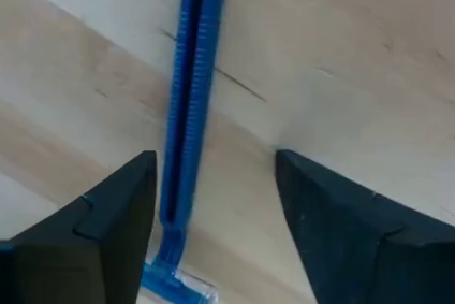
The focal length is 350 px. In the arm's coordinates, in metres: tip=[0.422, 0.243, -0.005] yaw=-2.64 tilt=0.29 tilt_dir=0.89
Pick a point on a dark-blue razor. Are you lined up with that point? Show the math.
Dark-blue razor: at (186, 79)
Spot straight below the gripper: (226, 171)
Gap right in the image ≈ -0.011 m
Gap up in the image ≈ 0.031 m
Image right, in the arm's axes = (cos(yaw), sin(yaw)) = (cos(-2.64), sin(-2.64)) = (-0.877, -0.481)
Image up, in the arm's axes = (-sin(yaw), cos(yaw)) = (0.481, -0.877)
Move = gap right * image right + gap up * image up = -0.011 * (-0.877, -0.481) + 0.031 * (0.481, -0.877) = (0.025, -0.022) m
Goal = tip + move = (0.422, 0.243) + (0.025, -0.022) = (0.447, 0.221) m
Length of the move = sqrt(0.025^2 + (-0.022)^2) = 0.033 m
Lined up (within 0.02 m)? 0.033 >= 0.02, so no
